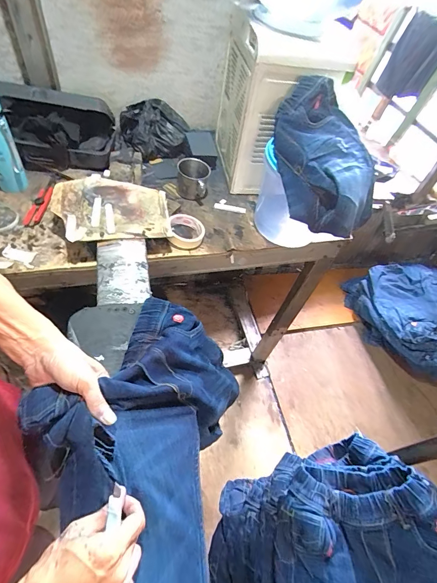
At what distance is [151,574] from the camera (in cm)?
38.3

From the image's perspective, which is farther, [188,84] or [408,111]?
[408,111]

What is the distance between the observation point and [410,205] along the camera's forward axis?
182.1 cm

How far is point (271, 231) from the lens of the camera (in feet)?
2.787

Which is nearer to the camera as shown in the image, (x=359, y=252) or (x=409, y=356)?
(x=409, y=356)

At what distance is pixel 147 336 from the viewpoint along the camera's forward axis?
0.529m

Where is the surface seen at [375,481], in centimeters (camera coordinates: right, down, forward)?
(28.9, 34.9, 59.7)

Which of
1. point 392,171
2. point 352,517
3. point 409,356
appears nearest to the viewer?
point 352,517

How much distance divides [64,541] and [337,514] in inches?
18.78

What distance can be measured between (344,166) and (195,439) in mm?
570

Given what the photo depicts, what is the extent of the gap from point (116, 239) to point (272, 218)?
16.25 inches

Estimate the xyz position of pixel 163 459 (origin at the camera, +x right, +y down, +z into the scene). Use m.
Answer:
(-0.075, 0.228, 0.442)

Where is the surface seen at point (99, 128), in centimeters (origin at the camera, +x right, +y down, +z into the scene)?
(-30.0, -41.2, 81.9)

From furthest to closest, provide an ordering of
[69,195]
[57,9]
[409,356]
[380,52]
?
[380,52], [409,356], [57,9], [69,195]

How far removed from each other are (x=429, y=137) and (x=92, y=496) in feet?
7.555

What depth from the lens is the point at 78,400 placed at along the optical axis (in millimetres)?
403

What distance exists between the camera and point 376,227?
1898 millimetres

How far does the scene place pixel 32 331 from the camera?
0.404 metres

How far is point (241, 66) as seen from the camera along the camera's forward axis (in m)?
0.745

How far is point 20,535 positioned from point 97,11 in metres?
1.115

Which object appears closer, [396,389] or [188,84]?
[188,84]

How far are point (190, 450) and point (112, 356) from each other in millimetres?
190

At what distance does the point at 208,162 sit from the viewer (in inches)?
35.91
